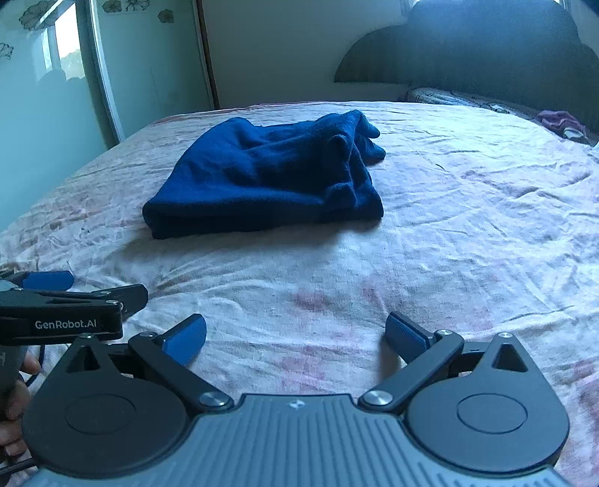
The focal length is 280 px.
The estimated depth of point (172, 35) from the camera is 102.2 cm.
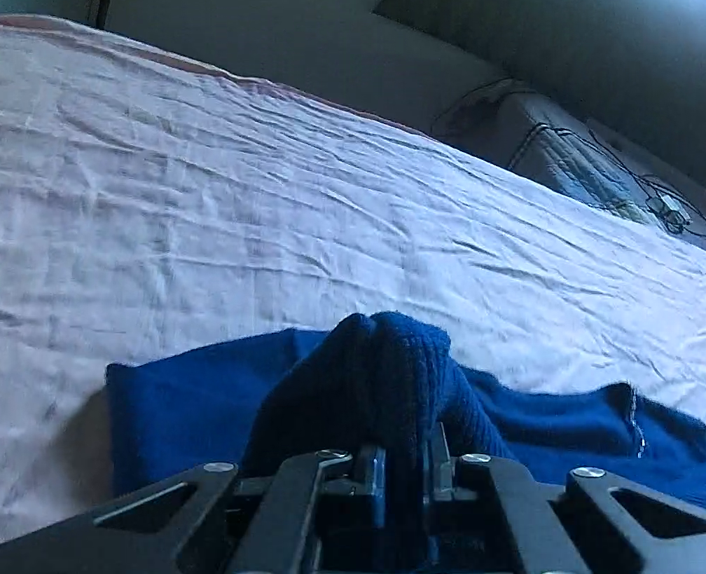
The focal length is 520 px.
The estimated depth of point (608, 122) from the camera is 132.0 cm.
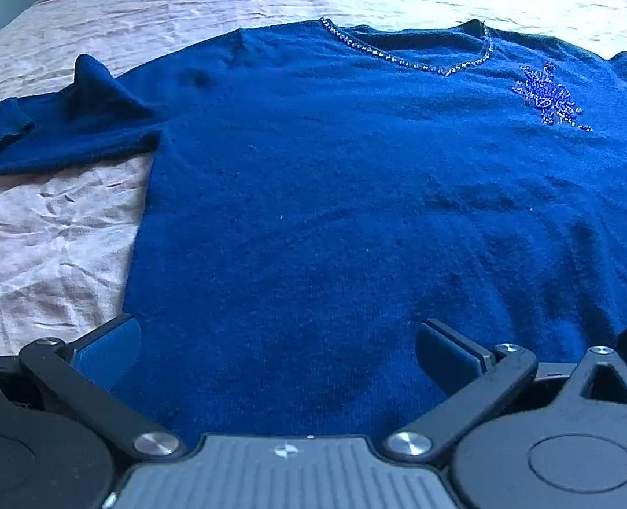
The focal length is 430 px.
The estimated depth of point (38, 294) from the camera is 19.2 cm.
